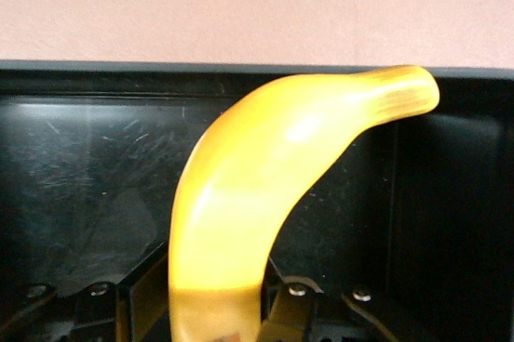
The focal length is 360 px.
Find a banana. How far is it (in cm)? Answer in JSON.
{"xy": [266, 150], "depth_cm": 10.3}
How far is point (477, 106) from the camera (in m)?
0.165
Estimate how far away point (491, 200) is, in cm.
15.7
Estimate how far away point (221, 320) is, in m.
0.114
